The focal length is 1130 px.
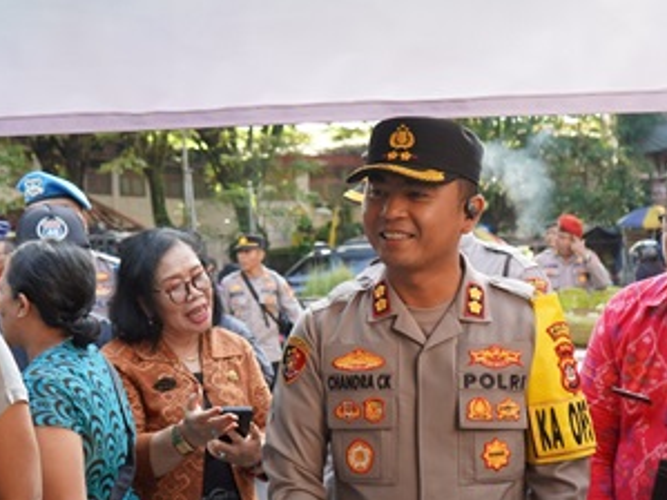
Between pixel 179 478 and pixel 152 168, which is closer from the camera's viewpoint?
pixel 179 478

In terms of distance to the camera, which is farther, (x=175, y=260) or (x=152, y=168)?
(x=152, y=168)

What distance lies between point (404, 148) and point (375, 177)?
102 millimetres

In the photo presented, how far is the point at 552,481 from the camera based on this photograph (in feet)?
8.39

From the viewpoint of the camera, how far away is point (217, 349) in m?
3.73

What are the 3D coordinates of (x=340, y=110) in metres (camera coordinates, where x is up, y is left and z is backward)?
(0.34, -0.02, -2.77)

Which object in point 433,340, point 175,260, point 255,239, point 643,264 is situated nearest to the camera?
point 433,340

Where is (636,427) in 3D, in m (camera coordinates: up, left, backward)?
(-0.47, -0.80, -2.93)

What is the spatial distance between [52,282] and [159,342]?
64 centimetres

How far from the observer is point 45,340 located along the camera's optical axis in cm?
314

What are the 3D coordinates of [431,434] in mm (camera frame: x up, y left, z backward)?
(-418, -223, -2539)

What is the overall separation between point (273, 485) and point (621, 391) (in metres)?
0.99

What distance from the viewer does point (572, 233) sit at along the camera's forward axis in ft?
43.6

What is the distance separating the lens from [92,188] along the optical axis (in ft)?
101

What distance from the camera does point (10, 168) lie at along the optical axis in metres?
24.7

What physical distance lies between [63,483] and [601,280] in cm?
1154

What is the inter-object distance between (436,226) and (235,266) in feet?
30.5

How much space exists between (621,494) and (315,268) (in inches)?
644

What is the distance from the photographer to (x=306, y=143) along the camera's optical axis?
88.4 feet

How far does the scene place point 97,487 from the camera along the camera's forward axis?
3036 mm

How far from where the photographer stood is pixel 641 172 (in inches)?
1082

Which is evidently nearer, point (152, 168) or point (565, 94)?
point (565, 94)

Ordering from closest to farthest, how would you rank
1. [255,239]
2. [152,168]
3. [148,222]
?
[255,239], [152,168], [148,222]
